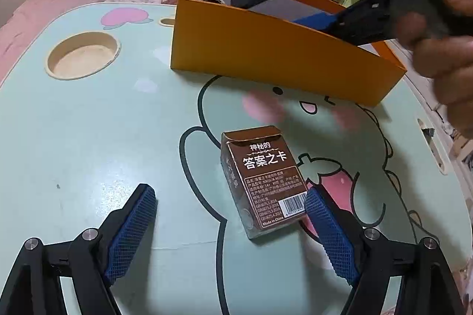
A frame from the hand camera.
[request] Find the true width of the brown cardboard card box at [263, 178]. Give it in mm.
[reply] 41 mm
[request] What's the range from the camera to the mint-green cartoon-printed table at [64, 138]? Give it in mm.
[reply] 125 mm
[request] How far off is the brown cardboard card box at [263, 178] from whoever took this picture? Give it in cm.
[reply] 12.0 cm
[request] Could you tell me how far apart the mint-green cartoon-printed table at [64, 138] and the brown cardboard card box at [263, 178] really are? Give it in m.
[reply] 0.133 m
